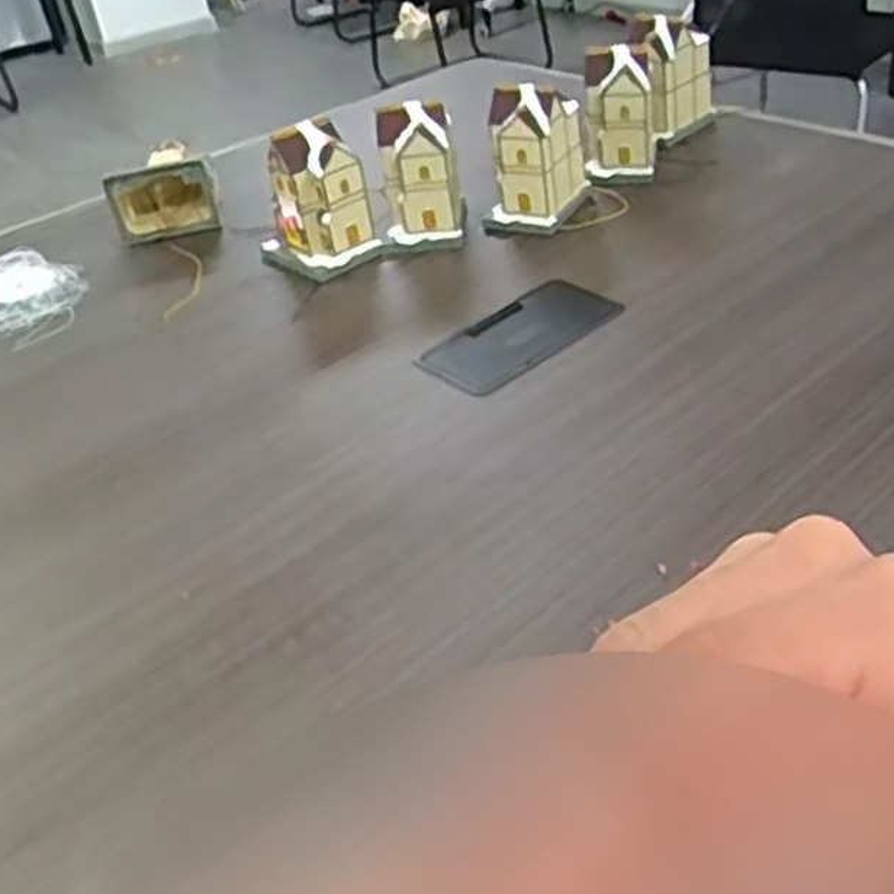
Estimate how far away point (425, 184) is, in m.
0.893
